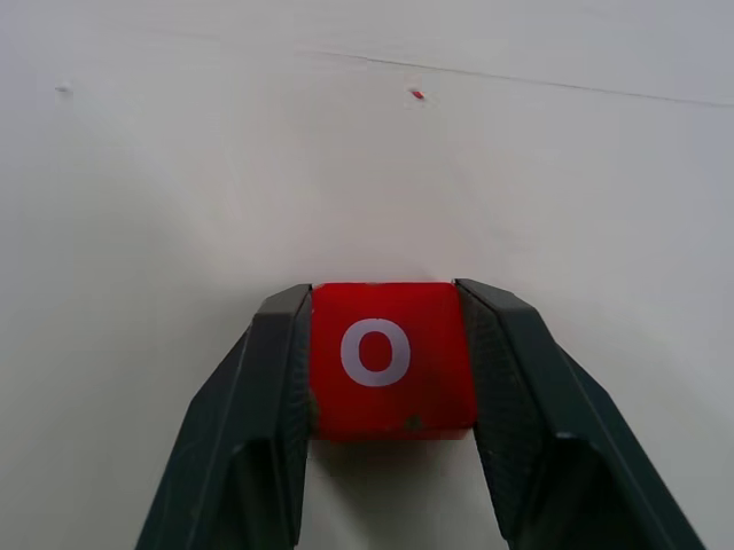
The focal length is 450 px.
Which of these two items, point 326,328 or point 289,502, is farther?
point 326,328

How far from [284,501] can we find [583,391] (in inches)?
1.77

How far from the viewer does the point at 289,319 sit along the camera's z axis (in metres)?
0.078

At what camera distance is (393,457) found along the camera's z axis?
0.096 m

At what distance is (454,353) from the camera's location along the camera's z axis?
9.1cm

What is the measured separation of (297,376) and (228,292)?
0.139 feet

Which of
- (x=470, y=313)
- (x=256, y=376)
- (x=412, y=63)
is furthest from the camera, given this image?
(x=412, y=63)

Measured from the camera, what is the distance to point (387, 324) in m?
0.094

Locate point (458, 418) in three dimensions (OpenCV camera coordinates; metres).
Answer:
(0.018, 0.027, 0.084)

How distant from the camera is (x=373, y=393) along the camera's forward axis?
0.086 metres

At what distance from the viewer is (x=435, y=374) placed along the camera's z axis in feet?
0.289

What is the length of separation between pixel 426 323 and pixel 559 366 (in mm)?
34

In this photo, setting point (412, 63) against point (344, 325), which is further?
point (412, 63)

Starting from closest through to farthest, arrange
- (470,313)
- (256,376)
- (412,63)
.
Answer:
(256,376), (470,313), (412,63)

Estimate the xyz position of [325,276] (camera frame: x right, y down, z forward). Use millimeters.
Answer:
(-9, 1, 115)

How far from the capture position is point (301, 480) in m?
0.074

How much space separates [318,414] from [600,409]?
1.87 inches

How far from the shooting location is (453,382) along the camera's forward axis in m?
0.087

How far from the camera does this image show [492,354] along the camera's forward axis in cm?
7.6

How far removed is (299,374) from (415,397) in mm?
23

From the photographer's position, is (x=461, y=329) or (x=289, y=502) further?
(x=461, y=329)

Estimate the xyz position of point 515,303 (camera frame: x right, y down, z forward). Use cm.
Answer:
(2.8, 0.5, 8.3)

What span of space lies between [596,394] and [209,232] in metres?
0.096
